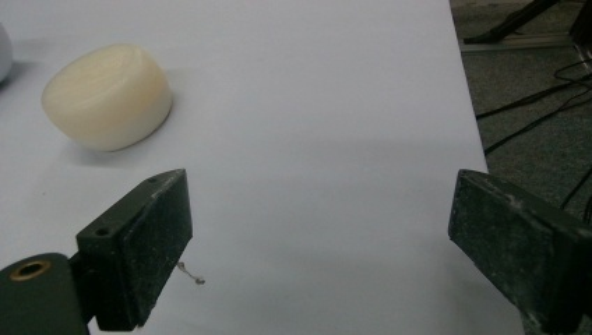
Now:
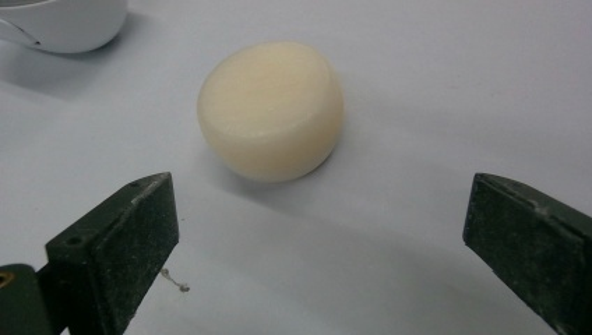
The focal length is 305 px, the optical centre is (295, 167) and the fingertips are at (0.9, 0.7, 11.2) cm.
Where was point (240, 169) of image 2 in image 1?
[85, 139]
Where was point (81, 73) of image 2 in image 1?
out of view
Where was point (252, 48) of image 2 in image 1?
[89, 53]
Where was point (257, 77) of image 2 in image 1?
[88, 68]
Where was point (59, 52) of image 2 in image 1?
out of view
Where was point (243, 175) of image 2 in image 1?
[91, 146]
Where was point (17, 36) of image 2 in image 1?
out of view
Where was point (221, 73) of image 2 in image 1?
[63, 72]
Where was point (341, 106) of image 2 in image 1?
[160, 80]
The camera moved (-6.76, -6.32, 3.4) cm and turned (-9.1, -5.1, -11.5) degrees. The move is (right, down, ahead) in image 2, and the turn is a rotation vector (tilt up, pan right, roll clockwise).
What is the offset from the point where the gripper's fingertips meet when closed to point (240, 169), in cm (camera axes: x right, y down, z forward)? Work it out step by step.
In image 1: (85, 139)
Lens distortion: small
Corrected for the turn = (85, 139) rotated by (9.1, 5.1, 11.5) degrees = (130, 54)
Parallax in y = 54 − 169 = -115 px
Pixels from centre = 54 − 167 = -113 px
Depth = (focal length × move down − pixels from centre × move ahead) ÷ parallax = (305 × (-6.32) − (-113) × 3.4) ÷ (-115) = (-1927.6 − (-384.2)) ÷ (-115) = -1543.4 ÷ (-115) = 13.4 cm
Right of the camera = (x − centre x) × depth ÷ focal length = (240 − 295) × 13.4 ÷ 305 = -2.4 cm
Down from the camera = (y − centre y) × depth ÷ focal length = (169 − 167) × 13.4 ÷ 305 = 0.1 cm
Offset = (right, down, depth) − fingertips = (-2.4, 0.1, 13.4) − (0.9, 0.7, 11.2) = (-3.3, -0.6, 2.2) cm
Between the fingers? no
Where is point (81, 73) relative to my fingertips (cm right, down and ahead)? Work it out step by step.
In image 1: out of view, so can't triangulate
Estimated depth ≈ 21.6 cm
Right of the camera ≈ -15.3 cm
Down from the camera ≈ -6.7 cm
Offset = (right, down, depth) − fingertips = (-15.3, -6.7, 21.6) − (0.9, 0.7, 11.2) = (-16.2, -7.4, 10.4) cm
Between the fingers? no
